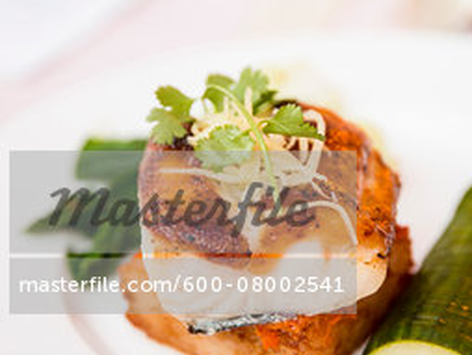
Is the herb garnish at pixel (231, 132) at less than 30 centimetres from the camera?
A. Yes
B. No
B.
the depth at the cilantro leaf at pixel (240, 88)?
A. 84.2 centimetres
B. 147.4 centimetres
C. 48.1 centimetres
C.
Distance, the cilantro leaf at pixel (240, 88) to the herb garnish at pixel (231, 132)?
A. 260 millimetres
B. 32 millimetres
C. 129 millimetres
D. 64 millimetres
B.
